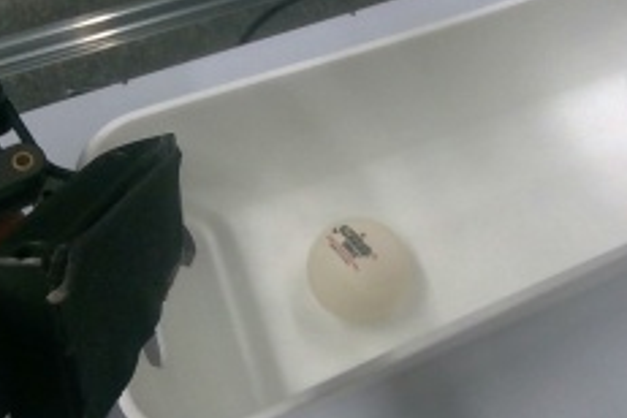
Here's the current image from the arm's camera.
What depth does the camera see the white ball at (inches)? Reply in plain English.
The white ball sits about 10.1 inches away.
Is the white ball small enough across to fit a 0.9 inches opening? True or false?
False.
